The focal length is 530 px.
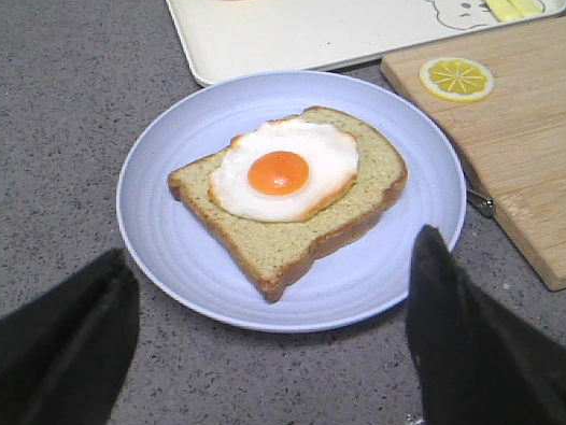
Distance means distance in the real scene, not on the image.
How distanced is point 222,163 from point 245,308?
0.104 meters

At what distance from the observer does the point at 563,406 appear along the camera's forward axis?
0.227 feet

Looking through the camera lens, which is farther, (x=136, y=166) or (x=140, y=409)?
(x=136, y=166)

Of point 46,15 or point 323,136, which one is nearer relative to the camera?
point 323,136

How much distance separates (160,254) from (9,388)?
26.5 centimetres

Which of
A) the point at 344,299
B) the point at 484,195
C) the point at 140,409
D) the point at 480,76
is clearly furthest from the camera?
the point at 480,76

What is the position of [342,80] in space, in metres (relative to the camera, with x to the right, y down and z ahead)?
(0.047, -0.104, 0.407)

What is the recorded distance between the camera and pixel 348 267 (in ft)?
1.086

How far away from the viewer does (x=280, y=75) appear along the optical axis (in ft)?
1.364

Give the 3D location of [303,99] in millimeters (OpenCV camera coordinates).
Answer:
(17, -91, 418)

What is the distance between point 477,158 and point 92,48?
368mm

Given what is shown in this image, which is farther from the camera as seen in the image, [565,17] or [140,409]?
[565,17]

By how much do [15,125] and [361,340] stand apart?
1.071 ft

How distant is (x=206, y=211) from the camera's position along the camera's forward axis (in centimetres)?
33.8

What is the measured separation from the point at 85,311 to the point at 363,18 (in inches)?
19.31

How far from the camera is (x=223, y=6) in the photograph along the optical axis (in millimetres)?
541

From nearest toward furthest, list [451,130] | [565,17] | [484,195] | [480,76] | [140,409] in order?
[140,409], [484,195], [451,130], [480,76], [565,17]

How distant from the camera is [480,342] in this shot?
8.6 centimetres

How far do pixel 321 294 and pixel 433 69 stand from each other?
22.7cm

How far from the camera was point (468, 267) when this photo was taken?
1.095ft

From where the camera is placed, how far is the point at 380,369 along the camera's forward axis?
0.964 ft

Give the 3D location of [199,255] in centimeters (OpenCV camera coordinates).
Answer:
(-5.3, 2.7, 33.9)

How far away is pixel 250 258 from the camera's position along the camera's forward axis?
0.314 meters
